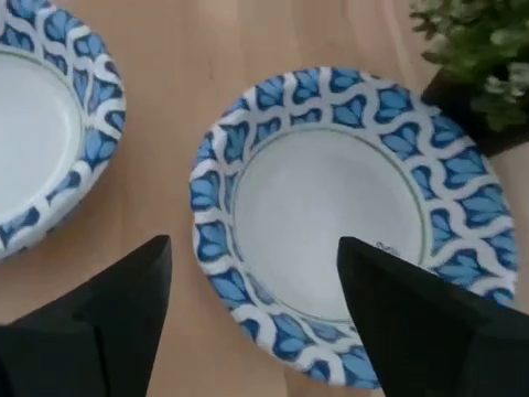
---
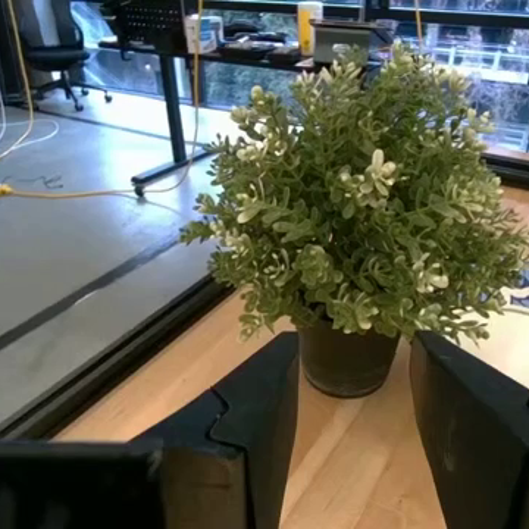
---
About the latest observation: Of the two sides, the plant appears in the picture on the right.
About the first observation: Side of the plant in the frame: right.
